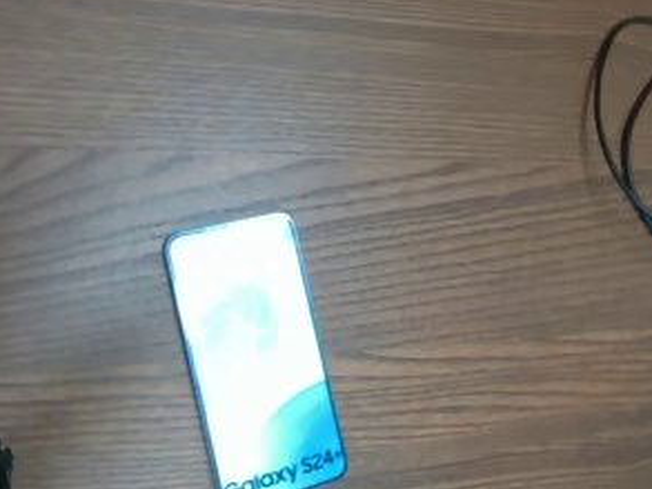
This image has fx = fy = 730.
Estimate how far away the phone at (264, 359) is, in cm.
41.2
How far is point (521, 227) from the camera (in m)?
0.500
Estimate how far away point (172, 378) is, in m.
0.400
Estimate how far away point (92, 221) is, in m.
0.397
